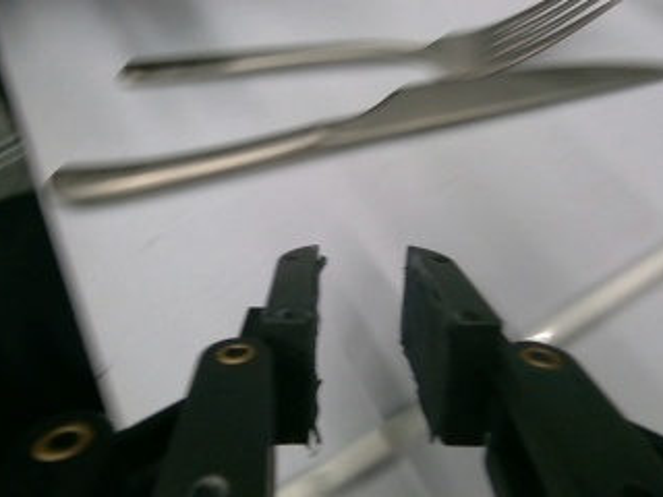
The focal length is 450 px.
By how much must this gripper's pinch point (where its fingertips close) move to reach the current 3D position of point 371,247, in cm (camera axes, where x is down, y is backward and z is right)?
(-0.7, -3.4, 0.8)

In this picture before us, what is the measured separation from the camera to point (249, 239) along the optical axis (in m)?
0.154

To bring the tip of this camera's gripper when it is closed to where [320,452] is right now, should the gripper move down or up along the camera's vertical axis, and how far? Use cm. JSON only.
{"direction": "down", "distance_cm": 4.9}

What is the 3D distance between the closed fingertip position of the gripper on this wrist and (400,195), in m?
0.050

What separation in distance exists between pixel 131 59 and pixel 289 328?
7.29 inches

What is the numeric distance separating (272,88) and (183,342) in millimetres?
105

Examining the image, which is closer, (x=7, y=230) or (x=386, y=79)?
(x=386, y=79)

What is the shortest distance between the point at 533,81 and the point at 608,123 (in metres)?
0.028

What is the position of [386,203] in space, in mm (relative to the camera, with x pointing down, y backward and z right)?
(-15, -152, 18)

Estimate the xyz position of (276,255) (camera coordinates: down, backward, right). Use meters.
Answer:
(0.002, -0.150, -0.018)

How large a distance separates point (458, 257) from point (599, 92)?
3.11 inches

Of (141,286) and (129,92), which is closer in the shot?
(141,286)

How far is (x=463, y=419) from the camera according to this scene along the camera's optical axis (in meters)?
0.074

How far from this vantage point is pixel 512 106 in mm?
158

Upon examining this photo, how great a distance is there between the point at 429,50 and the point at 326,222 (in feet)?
0.270

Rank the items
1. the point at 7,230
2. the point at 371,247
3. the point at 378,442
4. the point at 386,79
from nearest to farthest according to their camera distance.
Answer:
the point at 378,442
the point at 371,247
the point at 386,79
the point at 7,230

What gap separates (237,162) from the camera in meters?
0.162

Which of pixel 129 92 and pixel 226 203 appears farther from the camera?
pixel 129 92

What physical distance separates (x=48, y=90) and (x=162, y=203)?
0.305 feet

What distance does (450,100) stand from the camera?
163mm

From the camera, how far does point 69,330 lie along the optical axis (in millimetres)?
226

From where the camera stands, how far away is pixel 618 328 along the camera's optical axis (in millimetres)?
126

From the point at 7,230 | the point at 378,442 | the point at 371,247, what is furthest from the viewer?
the point at 7,230

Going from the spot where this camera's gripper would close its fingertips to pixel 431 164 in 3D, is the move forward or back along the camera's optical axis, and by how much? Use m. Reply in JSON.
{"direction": "forward", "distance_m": 0.044}

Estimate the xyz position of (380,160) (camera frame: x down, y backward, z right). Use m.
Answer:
(-0.031, -0.160, 0.017)

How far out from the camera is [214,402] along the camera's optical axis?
5.5 cm

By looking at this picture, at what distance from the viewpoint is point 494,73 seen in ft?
0.543
